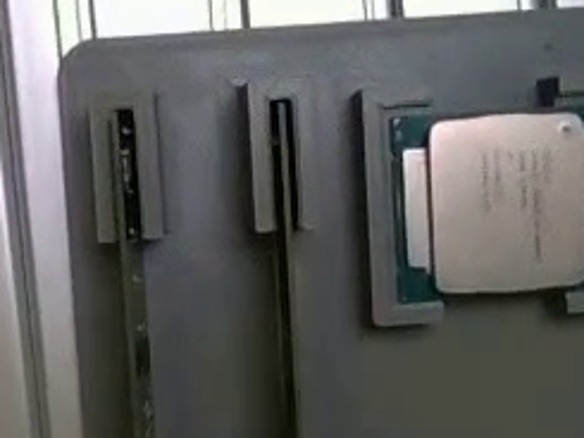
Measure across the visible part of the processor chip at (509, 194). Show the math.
Actual span ≈ 4.2 cm
Opposite edges: (507, 114), (513, 290)
Span in the image = √((513 − 507)² + (290 − 114)²) = 176 px
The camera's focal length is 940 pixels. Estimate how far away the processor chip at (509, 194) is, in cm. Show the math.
Distance = focal length × actual span / span in the image = 940 × 4.2 / 176 = 22.4 cm
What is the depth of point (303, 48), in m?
0.234
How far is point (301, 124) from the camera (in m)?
0.211
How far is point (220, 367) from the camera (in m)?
0.240
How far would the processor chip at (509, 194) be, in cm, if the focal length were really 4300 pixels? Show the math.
Distance = focal length × actual span / span in the image = 4300 × 4.2 / 176 = 102.6 cm
